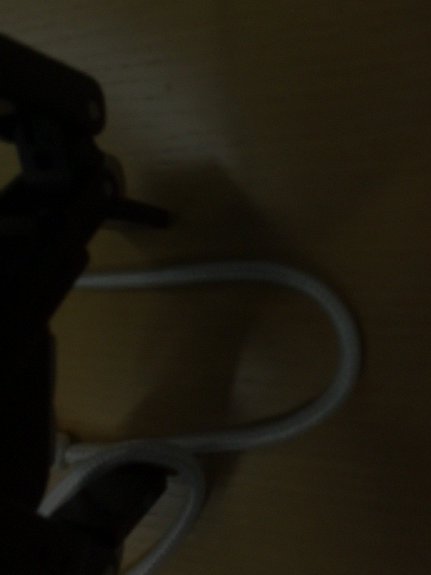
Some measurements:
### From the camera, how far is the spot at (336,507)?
approx. 14.8 centimeters

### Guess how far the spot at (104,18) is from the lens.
approx. 15.9 centimeters

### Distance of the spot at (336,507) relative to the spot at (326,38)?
approx. 15.3 centimeters

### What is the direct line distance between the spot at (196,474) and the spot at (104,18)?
approx. 16.9 centimeters

